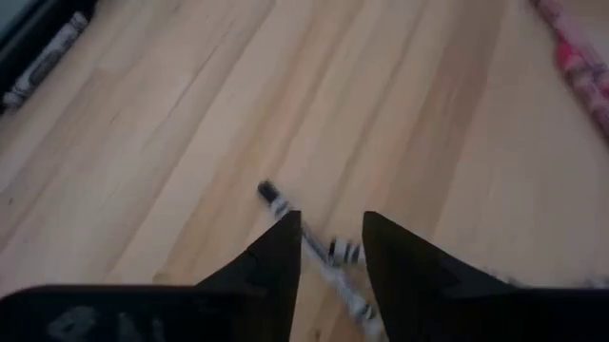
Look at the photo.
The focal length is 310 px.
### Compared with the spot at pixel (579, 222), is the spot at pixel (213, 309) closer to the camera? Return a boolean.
true

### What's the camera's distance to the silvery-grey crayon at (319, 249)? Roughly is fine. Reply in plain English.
Measured from the camera, the silvery-grey crayon at (319, 249) is 15 centimeters away.

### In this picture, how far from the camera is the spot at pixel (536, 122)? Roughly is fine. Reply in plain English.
The estimated depth of the spot at pixel (536, 122) from the camera is 16 centimeters.

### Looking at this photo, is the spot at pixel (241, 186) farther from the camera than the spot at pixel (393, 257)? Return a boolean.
true

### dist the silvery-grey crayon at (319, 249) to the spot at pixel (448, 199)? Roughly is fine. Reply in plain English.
In the real scene, the silvery-grey crayon at (319, 249) and the spot at pixel (448, 199) are separated by 7 centimeters, point to point.

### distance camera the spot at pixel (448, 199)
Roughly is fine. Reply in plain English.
The range from the camera to the spot at pixel (448, 199) is 15 centimeters.

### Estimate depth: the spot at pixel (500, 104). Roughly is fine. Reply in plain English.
Along the camera's viewing axis, the spot at pixel (500, 104) is 17 centimeters out.

